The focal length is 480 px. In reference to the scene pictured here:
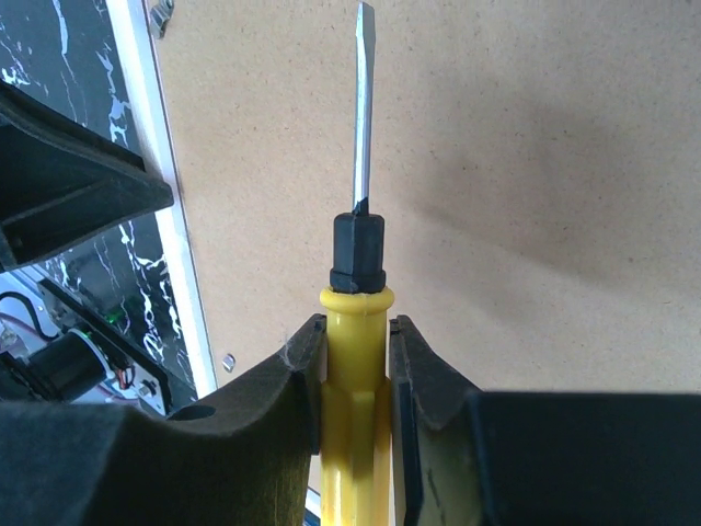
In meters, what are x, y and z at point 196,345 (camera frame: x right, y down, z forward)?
(-0.108, 0.058, 0.342)

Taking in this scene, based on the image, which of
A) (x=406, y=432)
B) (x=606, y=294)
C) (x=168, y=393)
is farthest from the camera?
(x=168, y=393)

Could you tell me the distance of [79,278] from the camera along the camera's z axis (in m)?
0.468

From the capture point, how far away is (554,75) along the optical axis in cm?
12.9

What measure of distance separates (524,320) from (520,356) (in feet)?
0.058

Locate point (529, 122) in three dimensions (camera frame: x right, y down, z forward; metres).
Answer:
(0.054, -0.042, 0.139)

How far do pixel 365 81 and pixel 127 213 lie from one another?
0.569 feet

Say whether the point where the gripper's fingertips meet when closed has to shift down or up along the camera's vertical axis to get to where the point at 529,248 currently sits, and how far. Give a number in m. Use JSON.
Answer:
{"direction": "up", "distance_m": 0.024}

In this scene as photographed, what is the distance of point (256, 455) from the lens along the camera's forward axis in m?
0.064

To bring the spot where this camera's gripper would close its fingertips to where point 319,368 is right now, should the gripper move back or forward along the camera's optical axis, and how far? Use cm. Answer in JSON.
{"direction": "back", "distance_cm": 2.6}

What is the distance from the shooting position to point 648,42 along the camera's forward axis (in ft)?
0.371

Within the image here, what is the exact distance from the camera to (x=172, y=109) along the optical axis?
9.36 inches

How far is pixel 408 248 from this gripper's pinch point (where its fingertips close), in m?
0.053

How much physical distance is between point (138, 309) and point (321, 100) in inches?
12.14

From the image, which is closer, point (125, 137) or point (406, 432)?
point (406, 432)

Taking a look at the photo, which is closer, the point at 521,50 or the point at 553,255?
the point at 521,50

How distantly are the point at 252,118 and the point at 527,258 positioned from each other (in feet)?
0.422

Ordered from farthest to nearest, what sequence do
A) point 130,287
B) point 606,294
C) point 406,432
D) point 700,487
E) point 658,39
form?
point 130,287 → point 606,294 → point 658,39 → point 406,432 → point 700,487

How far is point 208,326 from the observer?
0.329 metres

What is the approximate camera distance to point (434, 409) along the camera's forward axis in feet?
0.240

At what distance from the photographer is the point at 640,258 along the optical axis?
13.8 cm

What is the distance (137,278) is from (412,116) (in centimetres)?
30.3

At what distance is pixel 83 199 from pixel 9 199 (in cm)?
2.8

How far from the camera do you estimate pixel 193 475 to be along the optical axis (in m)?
0.050

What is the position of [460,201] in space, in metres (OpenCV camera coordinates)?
(0.039, -0.022, 0.166)

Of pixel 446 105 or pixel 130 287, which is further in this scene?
pixel 130 287

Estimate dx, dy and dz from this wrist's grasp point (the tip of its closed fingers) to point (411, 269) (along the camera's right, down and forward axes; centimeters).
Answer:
(2.3, -1.7, 4.6)
